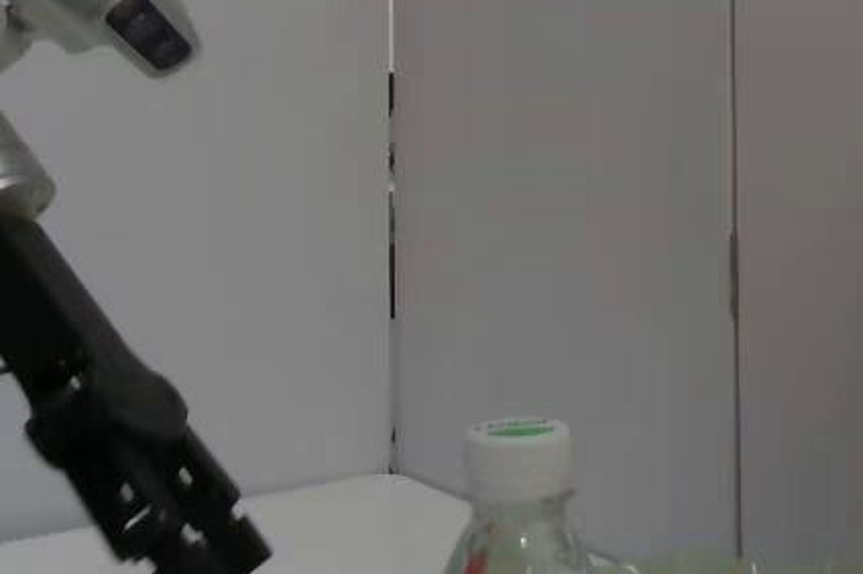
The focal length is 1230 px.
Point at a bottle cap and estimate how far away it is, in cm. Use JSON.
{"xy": [515, 456], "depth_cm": 35.1}
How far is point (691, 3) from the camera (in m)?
0.74
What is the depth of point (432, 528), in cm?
86.4
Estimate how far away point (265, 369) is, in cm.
96.2
